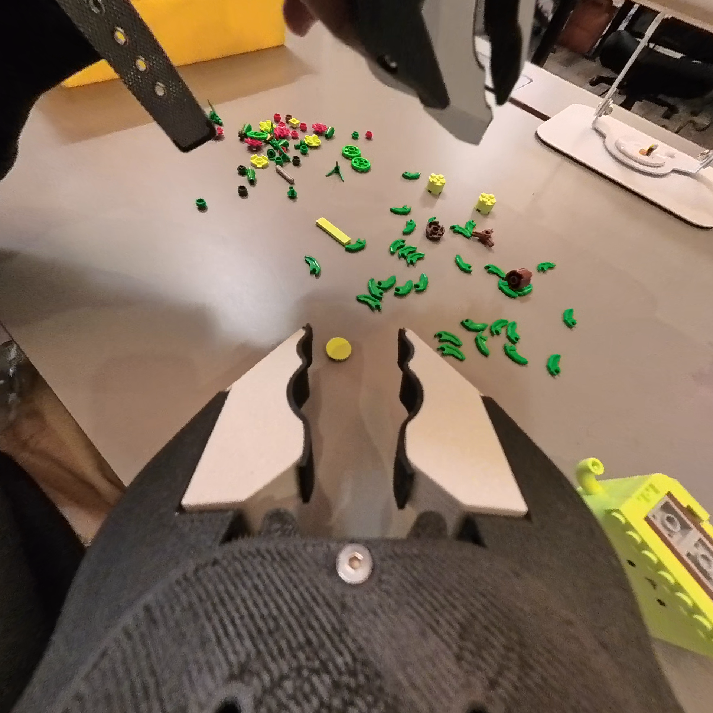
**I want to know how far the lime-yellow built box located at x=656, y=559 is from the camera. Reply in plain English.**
121 mm from the camera.

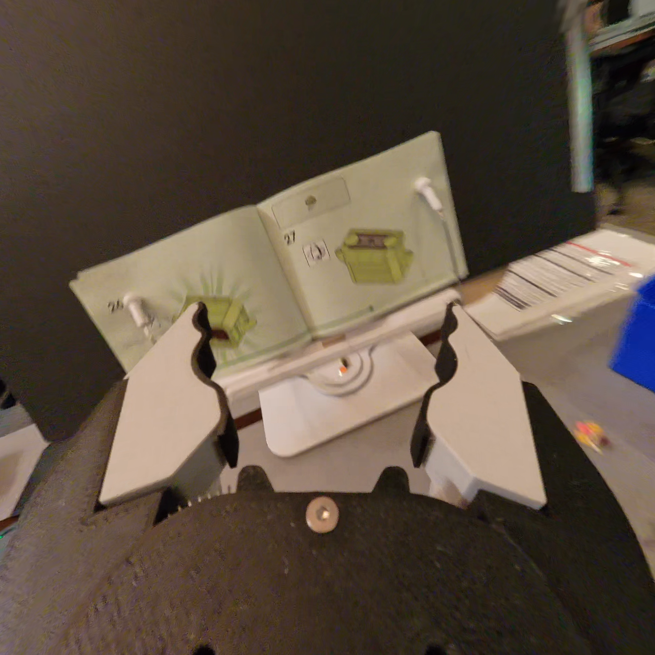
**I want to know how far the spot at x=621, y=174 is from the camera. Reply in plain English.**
1809 mm from the camera.

